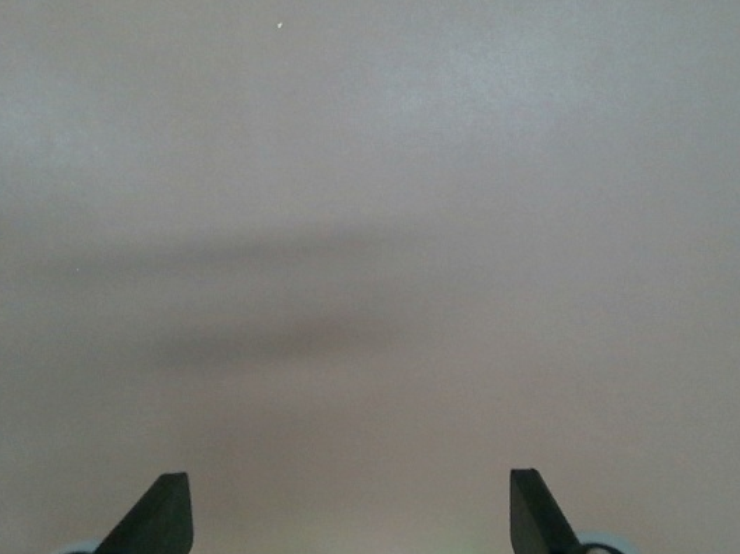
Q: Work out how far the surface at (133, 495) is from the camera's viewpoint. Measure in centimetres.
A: 67.8 centimetres from the camera.
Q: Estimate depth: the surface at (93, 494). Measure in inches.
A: It's 26.8 inches away.
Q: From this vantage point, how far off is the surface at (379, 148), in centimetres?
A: Approximately 56.5 centimetres.
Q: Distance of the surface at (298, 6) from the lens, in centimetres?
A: Its depth is about 54.0 centimetres.
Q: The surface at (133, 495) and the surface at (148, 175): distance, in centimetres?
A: It's about 39.8 centimetres.
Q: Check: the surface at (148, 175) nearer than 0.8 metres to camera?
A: yes
